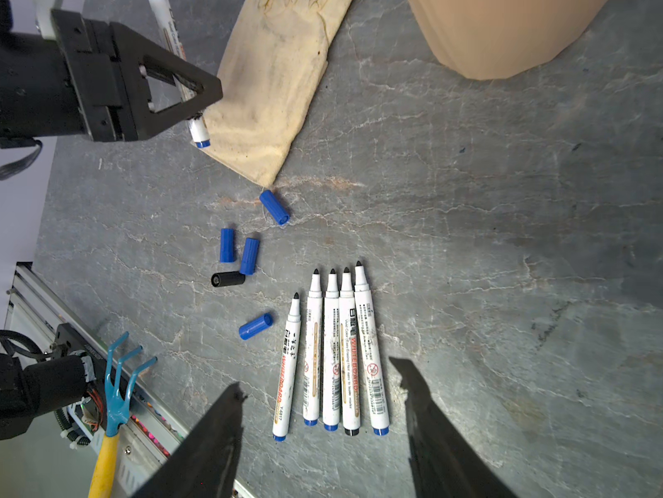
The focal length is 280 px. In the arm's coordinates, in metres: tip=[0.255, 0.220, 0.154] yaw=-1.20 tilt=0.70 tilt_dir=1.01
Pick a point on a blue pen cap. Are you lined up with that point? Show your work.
Blue pen cap: pixel (250, 246)
Where the gripper would land if lowered vertically: (401, 321)
Offset right in the picture ≈ -0.144 m
Offset up in the picture ≈ 0.059 m
Picture right, in the arm's axes = (cos(yaw), sin(yaw)) = (cos(-1.20), sin(-1.20)) = (0.362, -0.932)
Picture up, in the arm's axes = (-sin(yaw), cos(yaw)) = (0.932, 0.362)
Move = offset right * picture right + offset up * picture up = -0.144 * (0.362, -0.932) + 0.059 * (0.932, 0.362) = (0.003, 0.156) m
Target = tip + move = (0.255, 0.220) + (0.003, 0.156) = (0.258, 0.376) m
Distance to move = sqrt(0.003^2 + 0.156^2) = 0.156 m
Lined up (within 0.02 m)? 0.156 >= 0.02, so no
